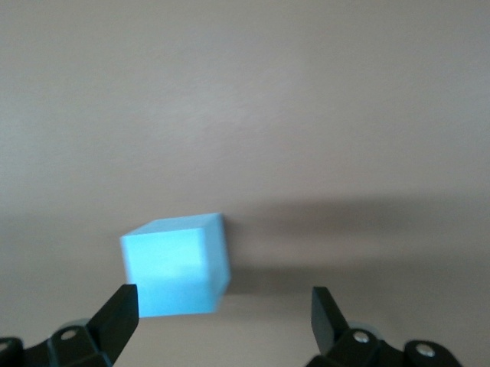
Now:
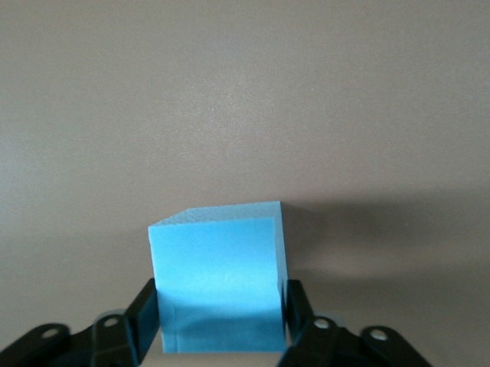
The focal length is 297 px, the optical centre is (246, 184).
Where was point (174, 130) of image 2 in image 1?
[143, 160]
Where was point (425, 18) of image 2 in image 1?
[321, 100]
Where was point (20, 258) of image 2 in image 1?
[23, 244]
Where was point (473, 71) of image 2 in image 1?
[349, 140]
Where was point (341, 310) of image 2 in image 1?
[252, 295]
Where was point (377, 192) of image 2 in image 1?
[282, 216]
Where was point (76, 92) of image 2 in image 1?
[72, 125]
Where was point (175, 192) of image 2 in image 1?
[142, 204]
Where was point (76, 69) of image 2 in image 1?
[74, 108]
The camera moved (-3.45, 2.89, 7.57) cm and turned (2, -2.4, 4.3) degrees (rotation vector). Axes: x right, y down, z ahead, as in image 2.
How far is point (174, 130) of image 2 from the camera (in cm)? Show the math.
In image 1: (143, 160)
Lens distortion: small
Without the rotation = (143, 160) rotated by (-2, 2.4, -4.3) degrees = (156, 178)
Parallax in y = 178 − 130 = 48 px
Pixels from centre = 178 − 184 = -6 px
Depth = (focal length × move down − pixels from centre × move ahead) / parallax = (297 × 2.89 − (-6) × 7.57) / 48 = (858.33 − (-45.42)) / 48 = 903.75 / 48 = 18.8 cm
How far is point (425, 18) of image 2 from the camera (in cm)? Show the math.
In image 1: (321, 100)
Lens distortion: small
Without the rotation = (321, 100) rotated by (-2, 2.4, -4.3) degrees = (327, 104)
Parallax in x = 327 − 425 = -98 px
Pixels from centre = 327 − 246 = 81 px
Depth = (focal length × move right − pixels from centre × move ahead) / parallax = (297 × (-3.45) − 81 × 7.57) / (-98) = (-1024.65 − 613.17) / (-98) = -1637.82 / (-98) = 16.7 cm
